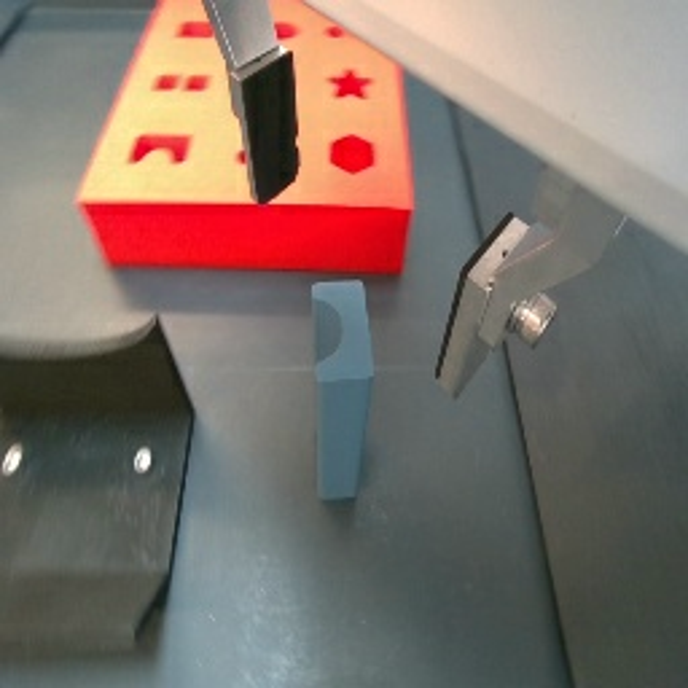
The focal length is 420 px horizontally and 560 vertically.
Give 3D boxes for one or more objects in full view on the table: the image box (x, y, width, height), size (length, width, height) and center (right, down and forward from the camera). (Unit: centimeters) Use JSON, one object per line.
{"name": "blue arch block", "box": [312, 280, 62, 220], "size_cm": [3.9, 2.3, 10.0], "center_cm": [-0.3, 2.5, 21.5]}

